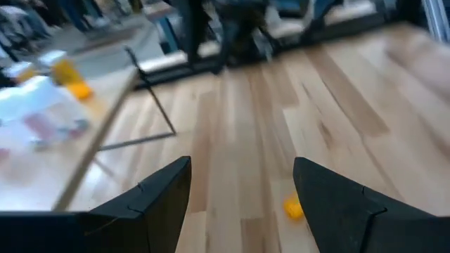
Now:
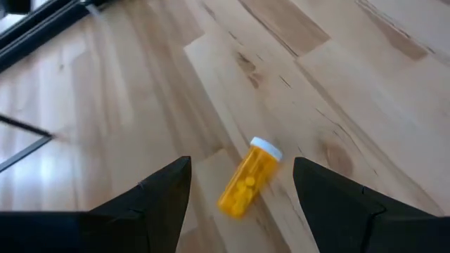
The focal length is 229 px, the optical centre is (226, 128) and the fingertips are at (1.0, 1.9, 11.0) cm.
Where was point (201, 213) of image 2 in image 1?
[268, 209]
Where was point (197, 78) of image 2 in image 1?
[287, 130]
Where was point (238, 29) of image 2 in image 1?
[325, 109]
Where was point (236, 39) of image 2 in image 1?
[322, 115]
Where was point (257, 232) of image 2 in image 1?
[304, 234]
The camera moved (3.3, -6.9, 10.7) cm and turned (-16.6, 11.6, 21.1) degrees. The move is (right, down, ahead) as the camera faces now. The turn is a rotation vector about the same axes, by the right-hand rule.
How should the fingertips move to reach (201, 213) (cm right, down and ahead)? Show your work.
In image 1: (268, 209)
Lens distortion: small
Corrected for the turn = (268, 209) rotated by (16.6, -11.6, -21.1) degrees = (234, 129)
Parallax in y = 129 - 213 = -84 px
Pixels from centre = 129 - 128 = 1 px
Depth = (focal length × move down - pixels from centre × move ahead) / parallax = (229 × (-6.9) - 1 × 10.7) / (-84) = (-1580.1 - 10.7) / (-84) = -1590.8 / (-84) = 18.9 cm
Right of the camera = (x - centre x) × depth / focal length = (201 - 226) × 18.9 / 229 = -2.1 cm
Down from the camera = (y - centre y) × depth / focal length = (213 - 128) × 18.9 / 229 = 7.0 cm
From the fingertips = (right, down, depth) - fingertips = (-2.1, 7.0, 18.9) - (1.0, 1.9, 11.0) = (-3.1, 5.1, 7.9) cm
Is that point where the fingertips would close? no
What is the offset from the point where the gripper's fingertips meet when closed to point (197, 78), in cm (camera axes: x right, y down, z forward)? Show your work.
In image 1: (287, 130)
Lens distortion: small
Corrected for the turn = (287, 130) rotated by (16.6, -11.6, -21.1) degrees = (226, 50)
Parallax in x = 226 - 197 = 29 px
Pixels from centre = 226 - 226 = 0 px
Depth = (focal length × move right - pixels from centre × move ahead) / parallax = (229 × 3.3 - 0 × 10.7) / 29 = (755.7 - 0) / 29 = 755.7 / 29 = 26.1 cm
Right of the camera = (x - centre x) × depth / focal length = (197 - 226) × 26.1 / 229 = -3.3 cm
Down from the camera = (y - centre y) × depth / focal length = (78 - 128) × 26.1 / 229 = -5.7 cm
From the fingertips = (right, down, depth) - fingertips = (-3.3, -5.7, 26.1) - (1.0, 1.9, 11.0) = (-4.3, -7.6, 15.1) cm
Is that point where the fingertips would close? no
